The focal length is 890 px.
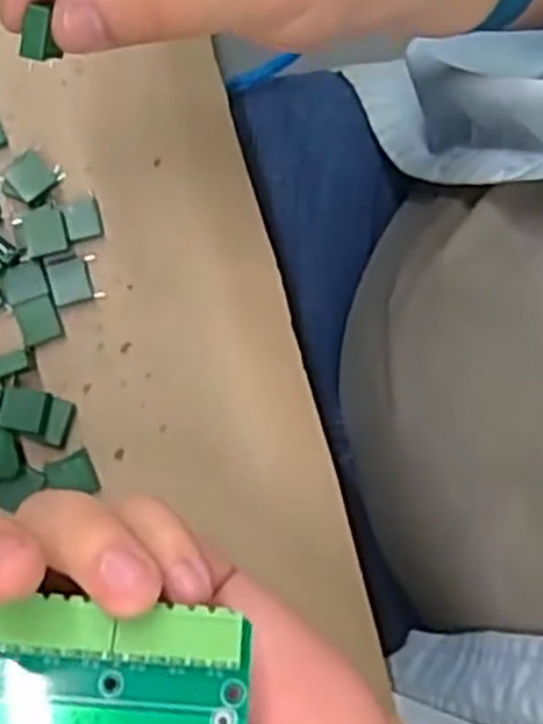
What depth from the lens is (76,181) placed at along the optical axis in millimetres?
354

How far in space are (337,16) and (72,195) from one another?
140 millimetres

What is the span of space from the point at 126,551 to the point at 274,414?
0.463 feet

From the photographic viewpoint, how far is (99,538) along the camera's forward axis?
232 millimetres

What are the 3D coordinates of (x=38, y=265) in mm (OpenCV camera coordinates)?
(-91, -38, 346)

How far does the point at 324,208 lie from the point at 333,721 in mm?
346

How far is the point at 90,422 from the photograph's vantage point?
35.4 centimetres

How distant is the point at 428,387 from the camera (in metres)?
0.369

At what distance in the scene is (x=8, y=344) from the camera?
35.1 centimetres

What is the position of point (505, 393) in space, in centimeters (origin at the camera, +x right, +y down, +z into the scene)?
(8.2, 0.9, 32.6)

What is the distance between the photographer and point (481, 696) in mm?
355

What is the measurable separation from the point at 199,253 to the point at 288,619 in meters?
0.150

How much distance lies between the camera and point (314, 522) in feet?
1.182

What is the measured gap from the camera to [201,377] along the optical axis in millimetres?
360

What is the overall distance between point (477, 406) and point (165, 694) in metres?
0.162

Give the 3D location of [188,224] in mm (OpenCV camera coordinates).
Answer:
(-34, -57, 360)

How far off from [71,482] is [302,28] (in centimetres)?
18.7

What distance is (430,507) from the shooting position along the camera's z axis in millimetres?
388
